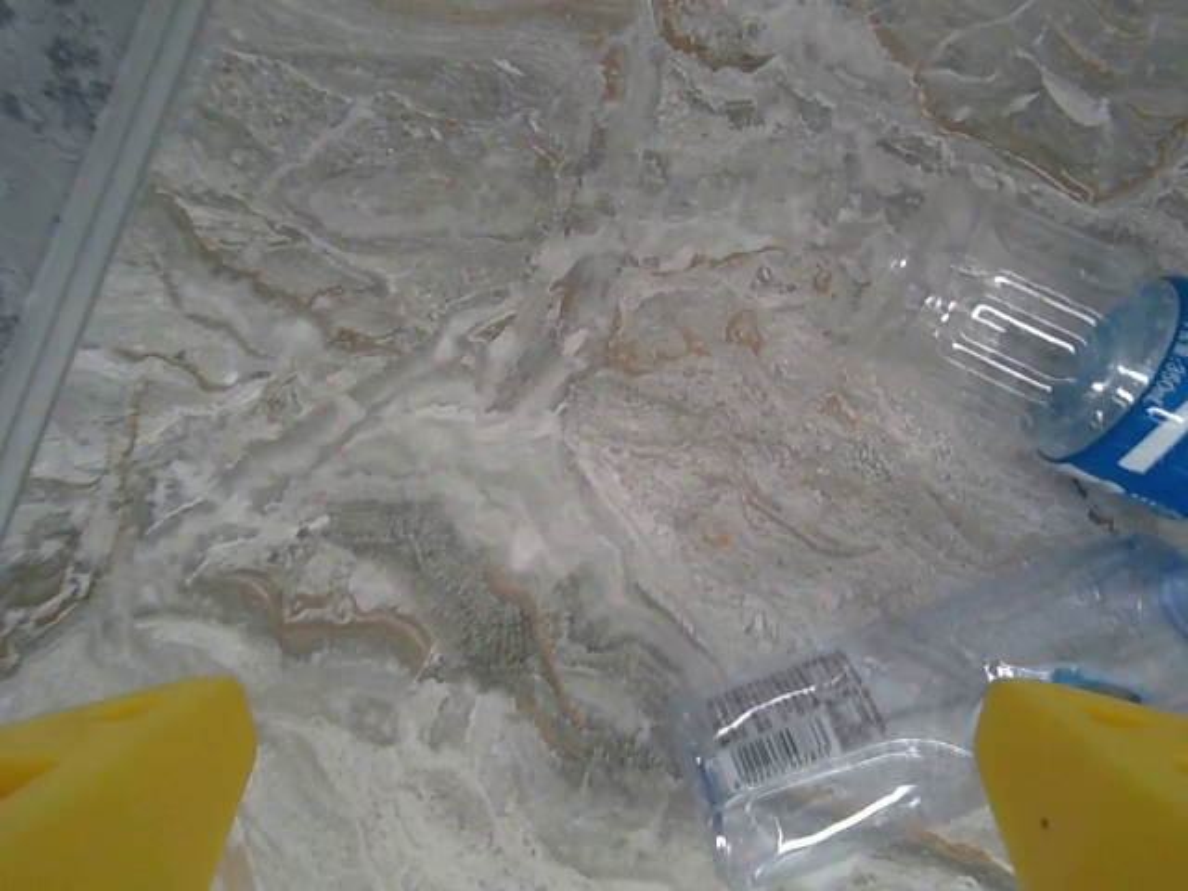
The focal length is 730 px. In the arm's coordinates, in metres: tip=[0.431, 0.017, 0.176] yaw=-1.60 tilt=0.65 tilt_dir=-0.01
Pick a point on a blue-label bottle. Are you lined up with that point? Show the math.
Blue-label bottle: at (1114, 381)
Where the gripper would land if lowered vertically: (619, 643)
Offset right in the picture: about 0.146 m
Offset up in the picture: about 0.078 m
Picture right, in the arm's axes = (cos(yaw), sin(yaw)) = (cos(-1.60), sin(-1.60)) = (-0.029, -1.000)
Picture up, in the arm's axes = (-sin(yaw), cos(yaw)) = (1.000, -0.029)
Move = offset right * picture right + offset up * picture up = 0.146 * (-0.029, -1.000) + 0.078 * (1.000, -0.029) = (0.074, -0.148) m
Goal = tip + move = (0.431, 0.017) + (0.074, -0.148) = (0.505, -0.131) m
Distance to move = sqrt(0.074^2 + (-0.148)^2) = 0.165 m
Lined up (within 0.02 m)? 0.165 >= 0.02, so no
